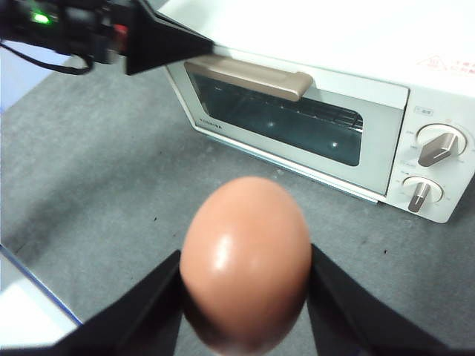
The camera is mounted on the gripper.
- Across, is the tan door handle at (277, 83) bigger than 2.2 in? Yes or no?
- No.
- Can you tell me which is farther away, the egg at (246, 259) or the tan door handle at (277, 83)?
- The tan door handle.
